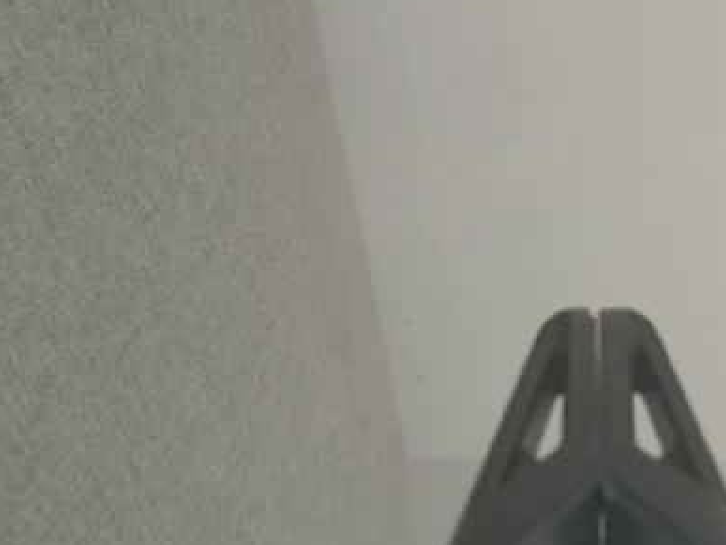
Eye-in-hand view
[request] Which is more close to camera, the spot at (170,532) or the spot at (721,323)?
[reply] The spot at (170,532).
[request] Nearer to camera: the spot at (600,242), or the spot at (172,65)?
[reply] The spot at (172,65).
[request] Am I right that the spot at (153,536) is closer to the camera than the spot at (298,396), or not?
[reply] Yes.
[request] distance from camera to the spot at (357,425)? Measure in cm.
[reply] 46.8 centimetres.
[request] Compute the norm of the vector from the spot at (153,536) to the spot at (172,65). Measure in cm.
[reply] 12.9 centimetres.
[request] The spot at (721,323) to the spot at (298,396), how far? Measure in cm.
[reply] 26.8 centimetres.
